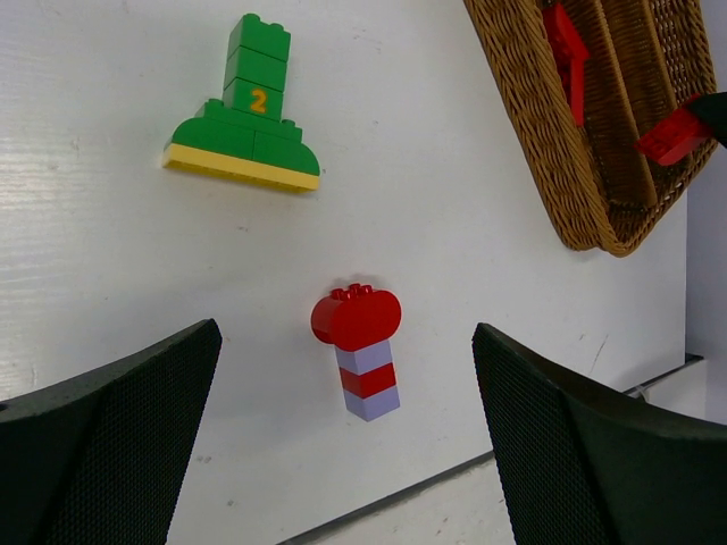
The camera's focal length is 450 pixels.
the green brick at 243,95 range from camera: 10.6 in.
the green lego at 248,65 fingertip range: 7.9 in.
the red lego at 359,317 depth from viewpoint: 12.6 in.
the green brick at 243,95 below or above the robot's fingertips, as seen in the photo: Above.
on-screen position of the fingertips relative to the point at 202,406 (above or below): Above.
